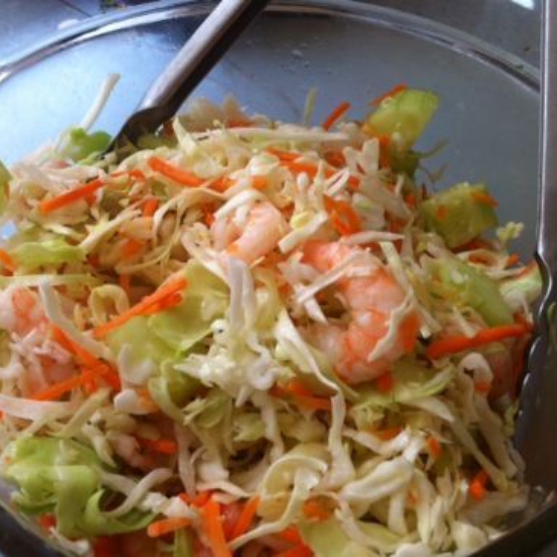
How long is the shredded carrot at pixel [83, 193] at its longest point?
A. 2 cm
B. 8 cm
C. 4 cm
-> C. 4 cm
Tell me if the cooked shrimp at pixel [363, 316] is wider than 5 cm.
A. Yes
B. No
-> B. No
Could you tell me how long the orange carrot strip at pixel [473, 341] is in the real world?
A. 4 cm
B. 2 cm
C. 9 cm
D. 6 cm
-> A. 4 cm
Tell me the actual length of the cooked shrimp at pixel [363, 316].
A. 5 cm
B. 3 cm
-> A. 5 cm
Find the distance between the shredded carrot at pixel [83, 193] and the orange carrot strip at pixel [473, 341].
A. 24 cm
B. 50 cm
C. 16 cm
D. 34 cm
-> C. 16 cm
